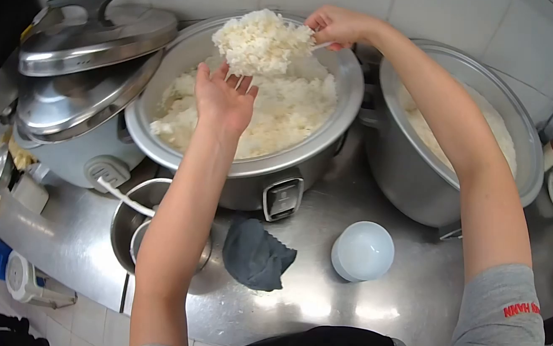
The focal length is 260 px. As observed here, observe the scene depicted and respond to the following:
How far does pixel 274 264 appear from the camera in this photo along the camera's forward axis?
0.48m

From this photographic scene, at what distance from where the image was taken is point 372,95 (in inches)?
17.56

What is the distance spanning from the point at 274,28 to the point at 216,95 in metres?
0.11

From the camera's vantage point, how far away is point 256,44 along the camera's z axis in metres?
0.28

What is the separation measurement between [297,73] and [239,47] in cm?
29.2

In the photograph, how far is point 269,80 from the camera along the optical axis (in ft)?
1.72

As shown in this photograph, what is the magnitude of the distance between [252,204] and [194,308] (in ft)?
0.84

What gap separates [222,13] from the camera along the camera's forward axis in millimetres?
555

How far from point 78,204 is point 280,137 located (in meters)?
0.63

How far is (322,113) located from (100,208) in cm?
60.2

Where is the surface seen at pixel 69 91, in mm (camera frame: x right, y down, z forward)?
(-446, -174, 399)

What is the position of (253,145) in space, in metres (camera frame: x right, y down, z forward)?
(-0.034, -0.040, 0.371)

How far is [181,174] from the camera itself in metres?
0.27

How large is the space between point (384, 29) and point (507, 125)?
1.591 ft

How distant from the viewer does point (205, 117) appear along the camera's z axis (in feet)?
0.89

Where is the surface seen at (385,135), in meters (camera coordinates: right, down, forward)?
(0.202, -0.071, 0.447)

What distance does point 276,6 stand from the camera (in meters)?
0.51

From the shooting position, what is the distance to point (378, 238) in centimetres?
43.2
